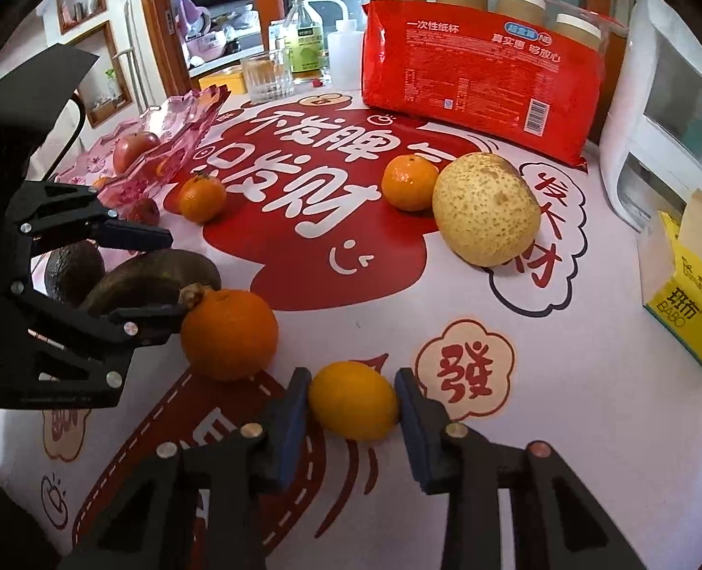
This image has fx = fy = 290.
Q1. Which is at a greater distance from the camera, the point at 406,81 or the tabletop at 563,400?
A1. The point at 406,81 is further.

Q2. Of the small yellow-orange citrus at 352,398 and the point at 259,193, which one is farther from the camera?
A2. That's the point at 259,193.

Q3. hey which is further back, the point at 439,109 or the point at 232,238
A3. That's the point at 439,109.

